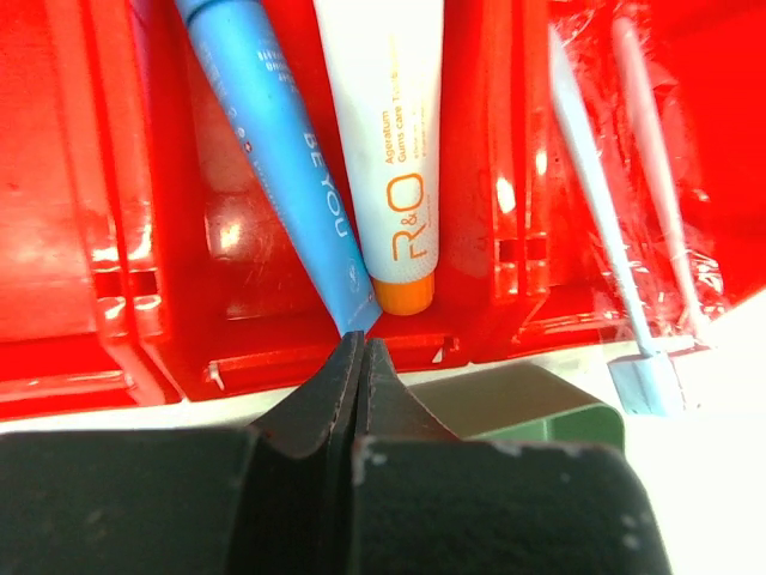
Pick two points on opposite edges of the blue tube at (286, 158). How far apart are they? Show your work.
True span ≈ 2.4 cm
Edges: (255, 172), (317, 146)
Apparent span = √((317 - 255)² + (172 - 146)²) = 67 px
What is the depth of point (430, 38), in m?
0.144
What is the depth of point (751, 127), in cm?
19.8
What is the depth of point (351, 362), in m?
0.115
